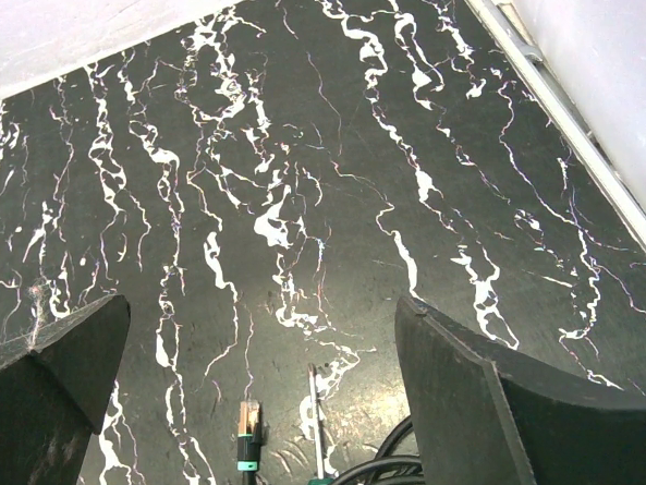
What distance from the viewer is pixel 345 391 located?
31.9 cm

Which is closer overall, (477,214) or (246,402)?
(246,402)

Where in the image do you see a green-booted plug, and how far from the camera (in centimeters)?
(247, 437), 30.2 centimeters

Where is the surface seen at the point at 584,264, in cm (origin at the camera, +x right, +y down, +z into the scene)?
(17.6, 1.5, 33.4)

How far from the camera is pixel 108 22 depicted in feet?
1.634

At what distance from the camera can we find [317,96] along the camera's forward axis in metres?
0.438

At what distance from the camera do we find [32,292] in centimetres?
39.6

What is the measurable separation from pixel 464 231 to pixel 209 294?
199 millimetres

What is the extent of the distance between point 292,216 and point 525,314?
7.27 inches

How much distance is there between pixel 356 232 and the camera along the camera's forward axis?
37.1cm

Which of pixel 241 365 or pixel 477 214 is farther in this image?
pixel 477 214

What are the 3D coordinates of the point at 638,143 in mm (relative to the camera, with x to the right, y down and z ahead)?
(229, -72, 363)

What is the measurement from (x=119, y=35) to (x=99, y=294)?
30.6cm

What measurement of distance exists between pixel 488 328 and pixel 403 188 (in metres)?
0.125

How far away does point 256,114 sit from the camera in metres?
0.441

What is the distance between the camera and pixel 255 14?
504 mm

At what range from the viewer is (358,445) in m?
0.303

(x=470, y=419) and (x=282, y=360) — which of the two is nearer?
(x=470, y=419)
